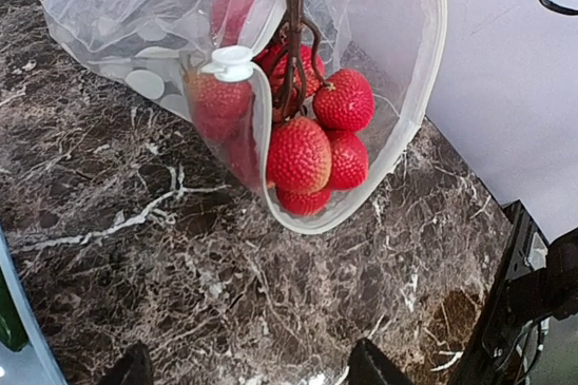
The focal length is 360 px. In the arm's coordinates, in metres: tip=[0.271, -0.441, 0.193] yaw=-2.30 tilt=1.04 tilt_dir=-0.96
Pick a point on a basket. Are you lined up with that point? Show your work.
Basket: at (24, 382)
Spot straight below the gripper: (165, 369)
Gap right in the picture: about -0.101 m
Gap up in the picture: about -0.025 m
Picture right, in the arm's axes = (cos(yaw), sin(yaw)) = (cos(-2.30), sin(-2.30)) = (-0.666, -0.746)
Picture up, in the arm's axes = (-sin(yaw), cos(yaw)) = (0.746, -0.666)
Move = gap right * picture right + gap up * picture up = -0.101 * (-0.666, -0.746) + (-0.025) * (0.746, -0.666) = (0.049, 0.092) m
Goal = tip + move = (0.271, -0.441) + (0.049, 0.092) = (0.320, -0.349) m
Distance to move = sqrt(0.049^2 + 0.092^2) = 0.104 m
Lined up (within 0.02 m)? 0.104 >= 0.02, so no
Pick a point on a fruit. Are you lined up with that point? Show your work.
Fruit: at (343, 103)
Spot straight below the gripper: (165, 369)
Gap right in the picture: about 0.063 m
Gap up in the picture: about 0.131 m
Picture right, in the arm's axes = (cos(yaw), sin(yaw)) = (cos(-2.30), sin(-2.30)) = (-0.666, -0.746)
Picture up, in the arm's axes = (-sin(yaw), cos(yaw)) = (0.746, -0.666)
Move = gap right * picture right + gap up * picture up = 0.063 * (-0.666, -0.746) + 0.131 * (0.746, -0.666) = (0.056, -0.134) m
Goal = tip + move = (0.271, -0.441) + (0.056, -0.134) = (0.327, -0.575) m
Distance to move = sqrt(0.056^2 + (-0.134)^2) = 0.145 m
Lined up (within 0.02 m)? 0.145 >= 0.02, so no
